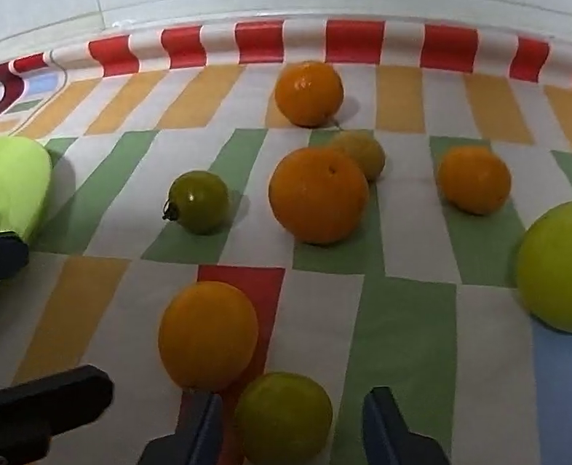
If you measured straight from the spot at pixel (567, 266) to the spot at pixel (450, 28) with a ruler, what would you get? 24.5cm.
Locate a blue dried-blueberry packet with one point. No blue dried-blueberry packet in this image.
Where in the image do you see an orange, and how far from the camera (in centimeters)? (208, 335), 13.2cm
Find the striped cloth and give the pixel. (431, 330)
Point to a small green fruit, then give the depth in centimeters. (283, 419), 11.3cm
